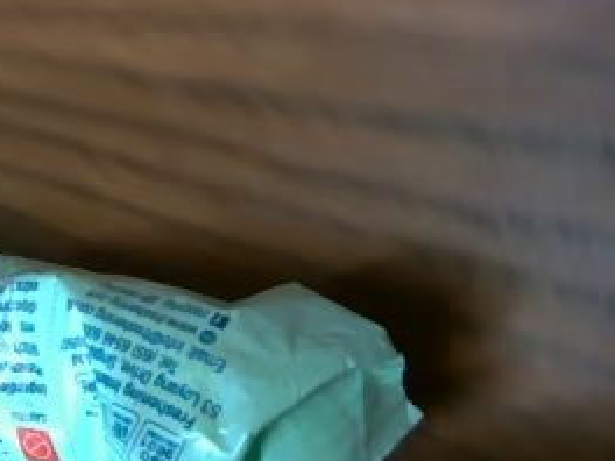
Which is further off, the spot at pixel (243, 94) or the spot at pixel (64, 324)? The spot at pixel (243, 94).
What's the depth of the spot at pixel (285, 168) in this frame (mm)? 113 mm.
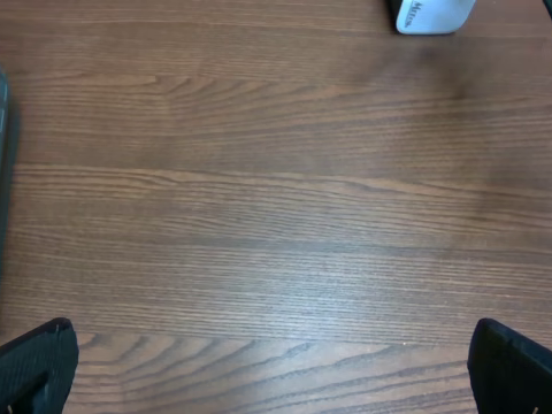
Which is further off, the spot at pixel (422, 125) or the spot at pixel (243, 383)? The spot at pixel (422, 125).
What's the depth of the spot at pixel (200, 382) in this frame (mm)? 305 mm.
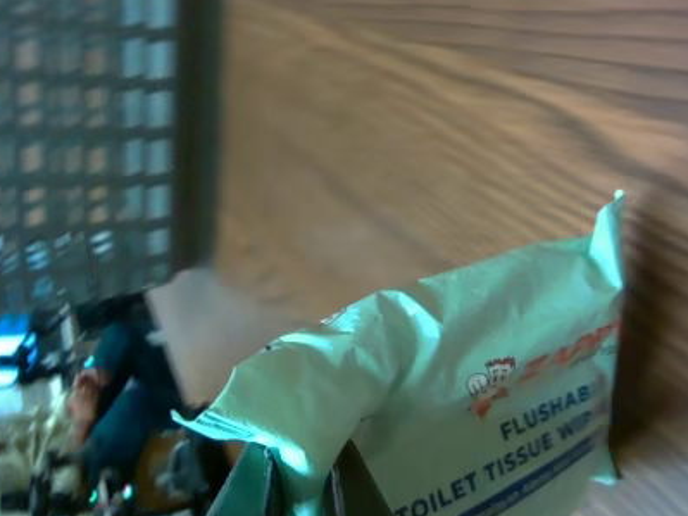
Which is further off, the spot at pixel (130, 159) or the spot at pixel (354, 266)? The spot at pixel (130, 159).
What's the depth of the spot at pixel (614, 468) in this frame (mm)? 163 mm.
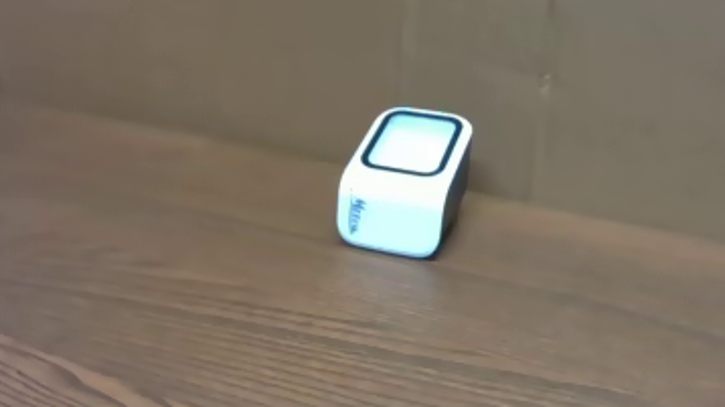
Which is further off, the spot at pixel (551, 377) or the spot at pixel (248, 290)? The spot at pixel (248, 290).
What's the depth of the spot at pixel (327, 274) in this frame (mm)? 515 mm.
